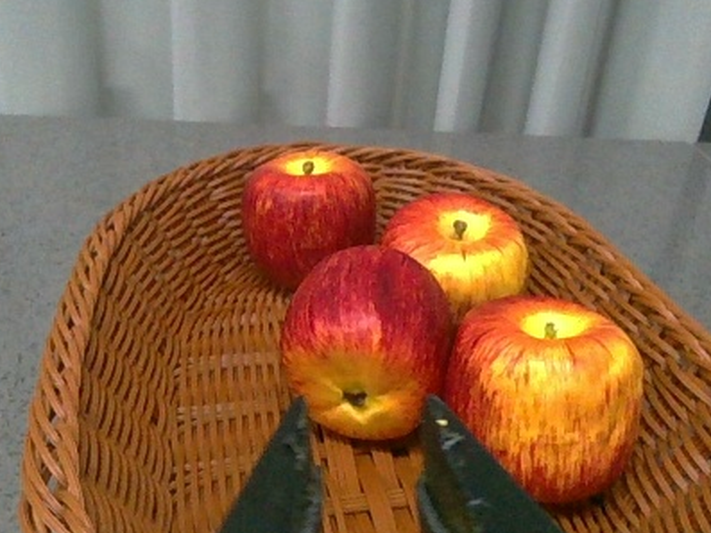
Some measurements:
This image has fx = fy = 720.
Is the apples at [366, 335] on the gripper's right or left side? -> right
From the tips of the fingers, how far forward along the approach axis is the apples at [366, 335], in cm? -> approximately 13.0 centimetres
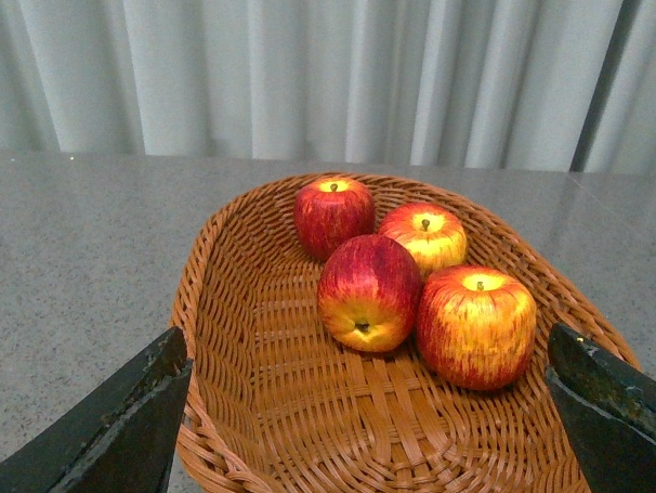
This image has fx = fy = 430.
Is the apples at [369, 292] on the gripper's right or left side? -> right
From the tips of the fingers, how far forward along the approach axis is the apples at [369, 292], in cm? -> approximately 13.0 centimetres
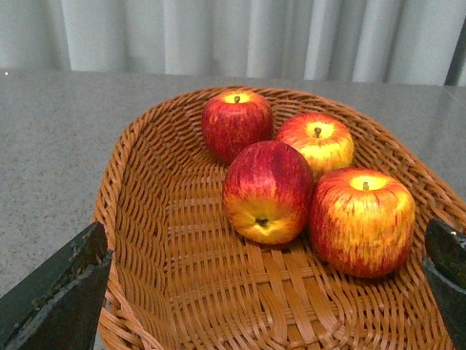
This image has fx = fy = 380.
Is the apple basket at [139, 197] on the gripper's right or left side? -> left
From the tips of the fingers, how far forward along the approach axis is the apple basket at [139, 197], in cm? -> approximately 15.6 centimetres
